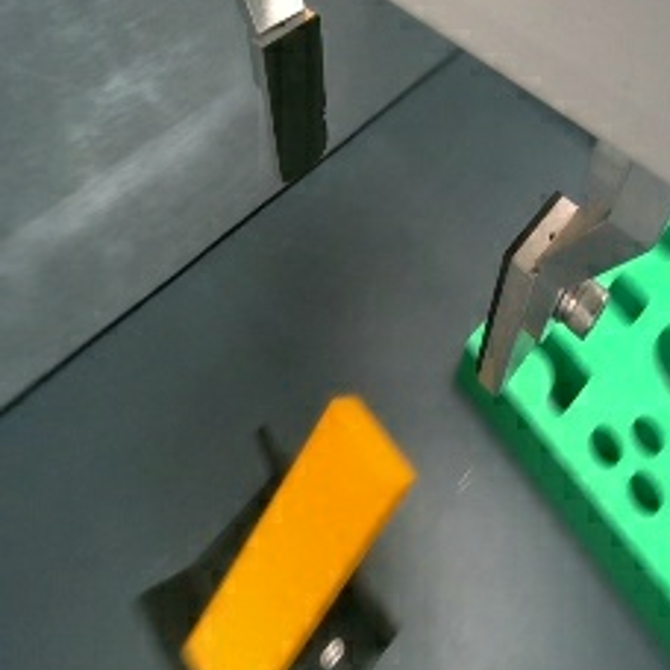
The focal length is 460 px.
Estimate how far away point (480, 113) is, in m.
0.51
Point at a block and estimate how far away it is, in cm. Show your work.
Location: (348, 480)
Opposite edges: (252, 533), (340, 588)
Apparent size = √((340 − 252)² + (588 − 533)²) = 104 px
Real size ≈ 5.5 cm
Distance from the camera = focal length × real size ÷ apparent size = 460 × 5.5 ÷ 104 = 24.3 cm
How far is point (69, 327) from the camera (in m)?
0.37
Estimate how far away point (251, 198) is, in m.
0.43
